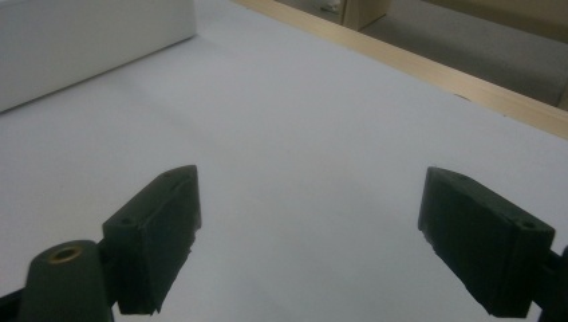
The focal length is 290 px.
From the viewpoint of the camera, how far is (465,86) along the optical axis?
1.250ft

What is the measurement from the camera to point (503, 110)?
0.349 meters

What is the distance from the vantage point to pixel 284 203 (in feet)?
0.763

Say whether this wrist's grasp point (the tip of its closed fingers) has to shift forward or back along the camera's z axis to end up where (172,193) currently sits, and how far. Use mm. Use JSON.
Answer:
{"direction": "back", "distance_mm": 35}

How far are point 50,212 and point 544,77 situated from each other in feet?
7.104

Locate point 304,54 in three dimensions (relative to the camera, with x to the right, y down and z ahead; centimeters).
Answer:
(2.8, -14.0, 38.4)

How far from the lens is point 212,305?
0.182m

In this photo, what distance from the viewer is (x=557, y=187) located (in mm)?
247

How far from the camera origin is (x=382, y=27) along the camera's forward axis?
195.8 cm

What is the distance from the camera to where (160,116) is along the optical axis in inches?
11.64

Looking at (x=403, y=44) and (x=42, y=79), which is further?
(x=403, y=44)

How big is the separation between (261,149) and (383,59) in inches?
10.32

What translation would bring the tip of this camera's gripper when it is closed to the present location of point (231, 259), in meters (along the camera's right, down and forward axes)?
(-0.045, 0.062, 0.089)

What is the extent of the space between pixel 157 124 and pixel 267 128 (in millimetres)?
109

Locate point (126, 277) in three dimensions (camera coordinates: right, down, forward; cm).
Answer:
(-3.6, 2.7, 6.6)

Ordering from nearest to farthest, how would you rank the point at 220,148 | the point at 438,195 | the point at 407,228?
the point at 438,195, the point at 407,228, the point at 220,148

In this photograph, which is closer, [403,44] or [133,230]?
[133,230]

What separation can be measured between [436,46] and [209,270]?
204.2 cm

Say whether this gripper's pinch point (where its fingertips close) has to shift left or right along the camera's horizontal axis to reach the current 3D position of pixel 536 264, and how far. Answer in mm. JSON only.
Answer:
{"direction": "right", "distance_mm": 48}

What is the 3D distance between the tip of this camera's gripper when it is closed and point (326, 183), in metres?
0.138

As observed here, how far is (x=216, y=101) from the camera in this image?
1.031 feet

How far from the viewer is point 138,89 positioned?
32.5cm

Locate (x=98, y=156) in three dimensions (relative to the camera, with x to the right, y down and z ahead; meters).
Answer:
(-0.166, -0.004, 0.260)

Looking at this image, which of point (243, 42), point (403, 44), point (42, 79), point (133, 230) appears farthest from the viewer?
point (403, 44)

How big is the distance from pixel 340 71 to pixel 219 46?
0.547 ft

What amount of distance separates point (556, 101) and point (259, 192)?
185.4 cm

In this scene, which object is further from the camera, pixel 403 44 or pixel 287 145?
pixel 403 44
